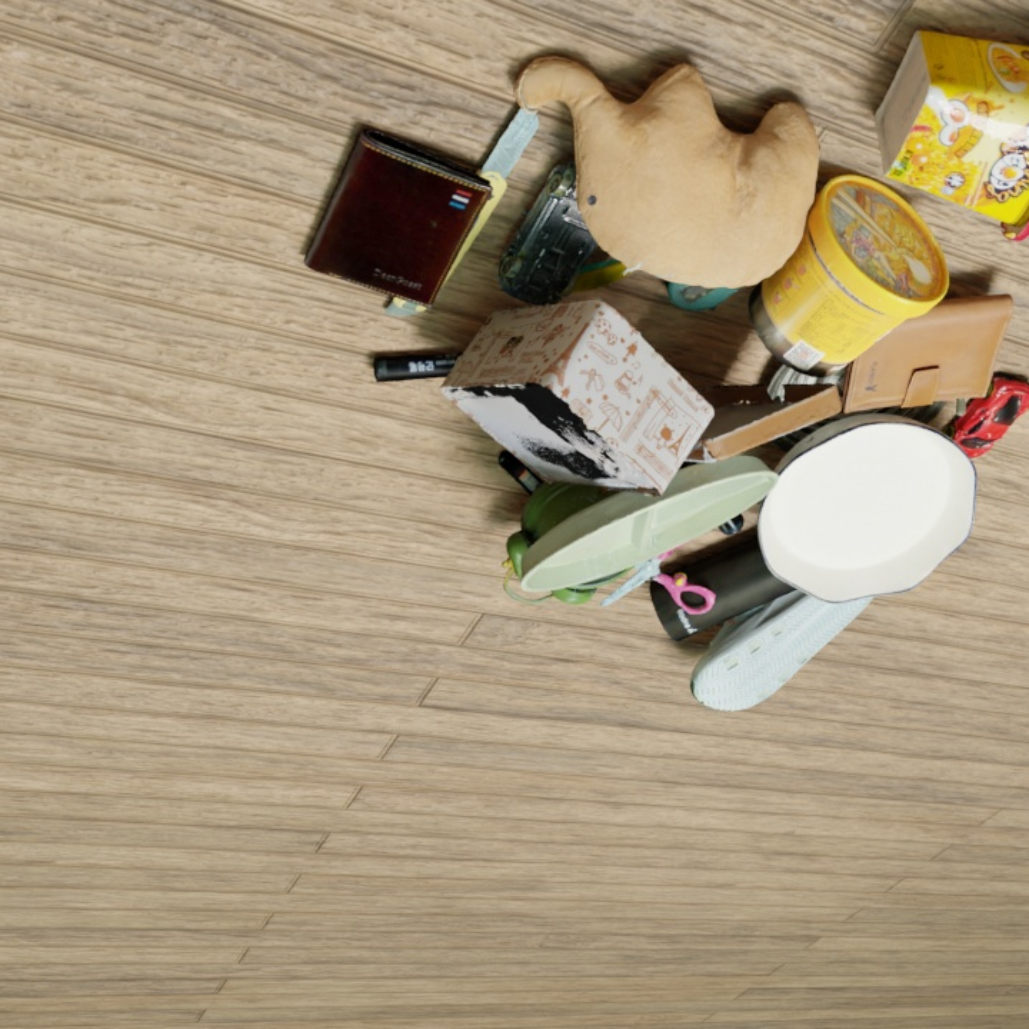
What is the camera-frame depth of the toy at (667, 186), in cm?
88.9
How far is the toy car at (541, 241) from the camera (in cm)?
94.4
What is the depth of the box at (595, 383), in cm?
99.5
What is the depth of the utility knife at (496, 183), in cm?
93.4
